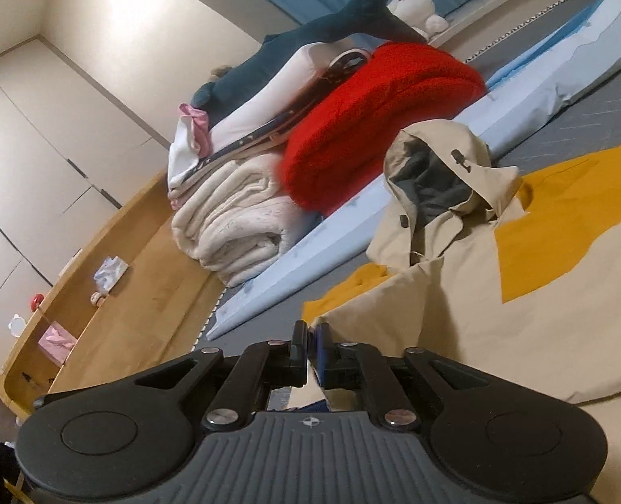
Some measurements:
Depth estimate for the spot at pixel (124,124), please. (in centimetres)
139 centimetres from the camera.
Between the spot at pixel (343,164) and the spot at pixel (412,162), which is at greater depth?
the spot at pixel (343,164)
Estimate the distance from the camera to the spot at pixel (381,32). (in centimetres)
Maybe 64 centimetres.
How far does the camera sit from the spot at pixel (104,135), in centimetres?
Depth: 127 centimetres.
